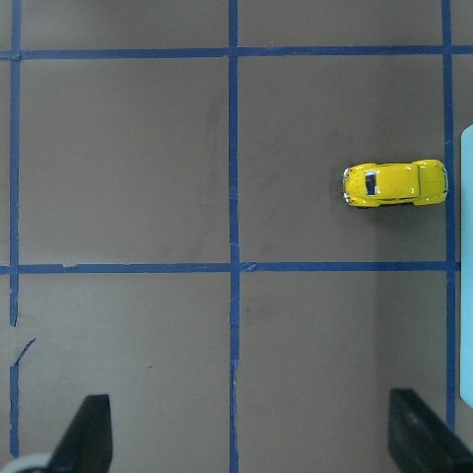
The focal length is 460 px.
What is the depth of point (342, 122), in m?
0.507
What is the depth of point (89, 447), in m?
0.119
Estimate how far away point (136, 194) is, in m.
0.510
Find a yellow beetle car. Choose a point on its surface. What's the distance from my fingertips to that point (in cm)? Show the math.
Where the fingertips would meet: at (247, 404), depth ≈ 16.0 cm
Yellow beetle car: at (418, 182), depth ≈ 47.3 cm
Ahead = object depth − fingertip depth = 47.3 − 16.0 = 31.3 cm
Right of the fingertips ≈ 19.8 cm
Down from the fingertips ≈ -11.3 cm
Total distance = √(ahead² + right² + down²) = √(31.3² + 19.8² + (-11.3)²) = 38.7 cm
